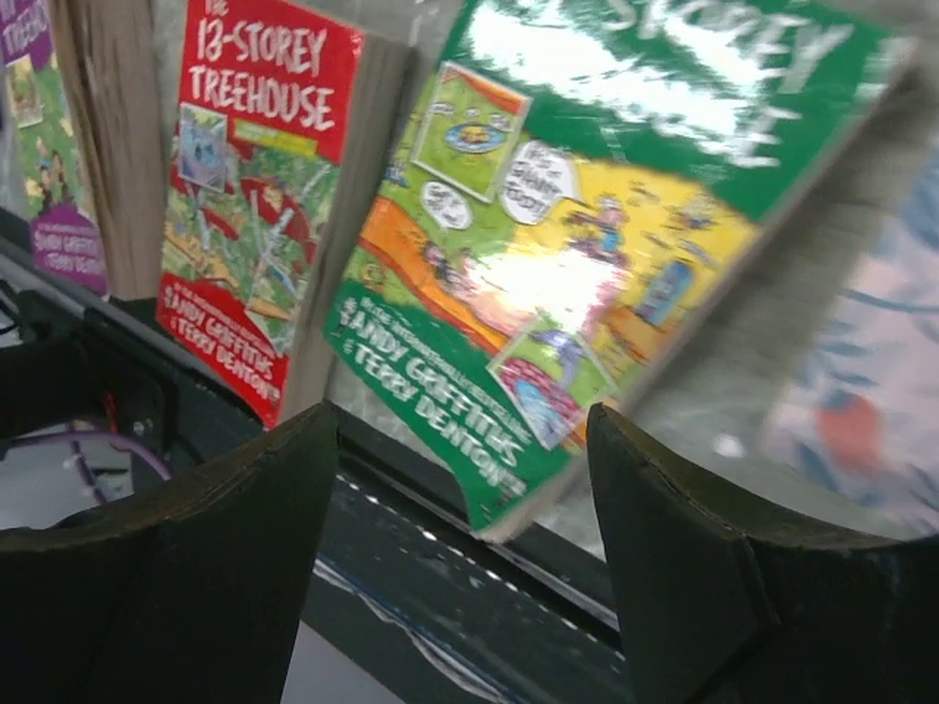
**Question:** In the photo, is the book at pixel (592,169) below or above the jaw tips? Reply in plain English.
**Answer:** In the photo, the book at pixel (592,169) is above the jaw tips.

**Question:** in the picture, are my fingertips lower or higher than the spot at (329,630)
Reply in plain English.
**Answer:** In the picture, the fingertips appear higher than the spot at (329,630).

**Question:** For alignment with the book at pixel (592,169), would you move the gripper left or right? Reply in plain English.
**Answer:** From the hand's current position, the book at pixel (592,169) is to the right.

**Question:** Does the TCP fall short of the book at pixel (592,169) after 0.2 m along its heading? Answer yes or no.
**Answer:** No

